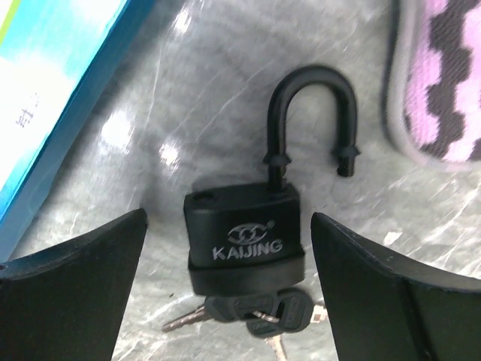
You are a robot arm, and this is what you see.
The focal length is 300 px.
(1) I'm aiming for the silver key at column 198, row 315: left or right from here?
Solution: The silver key at column 198, row 315? left.
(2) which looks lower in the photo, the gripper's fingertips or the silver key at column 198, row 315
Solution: The silver key at column 198, row 315 is lower in the photo.
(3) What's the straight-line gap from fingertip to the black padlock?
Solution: 2.2cm, roughly.
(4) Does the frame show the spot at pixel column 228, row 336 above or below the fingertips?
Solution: The spot at pixel column 228, row 336 appears below the fingertips in the frame.
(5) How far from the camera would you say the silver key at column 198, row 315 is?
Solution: 18.4cm from the camera.
